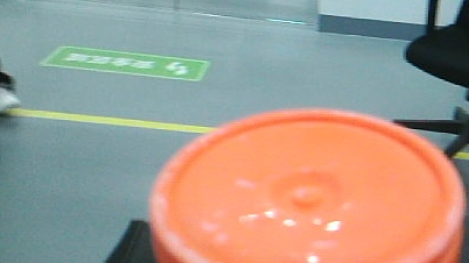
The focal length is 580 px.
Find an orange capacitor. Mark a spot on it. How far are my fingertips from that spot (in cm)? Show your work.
Where the fingertips would meet: pixel (302, 243), depth ~ 12.0 cm
Orange capacitor: pixel (308, 246), depth ~ 7.4 cm
Ahead = object depth - fingertip depth = 7.4 - 12.0 = -4.6 cm
Right of the fingertips ~ 0.1 cm
Down from the fingertips ~ -1.1 cm
Straight-line distance = sqrt(ahead**2 + right**2 + down**2) = sqrt((-4.6)**2 + 0.1**2 + (-1.1)**2) = 4.7 cm
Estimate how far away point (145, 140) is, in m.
2.103
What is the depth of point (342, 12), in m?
3.411
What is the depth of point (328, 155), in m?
0.089
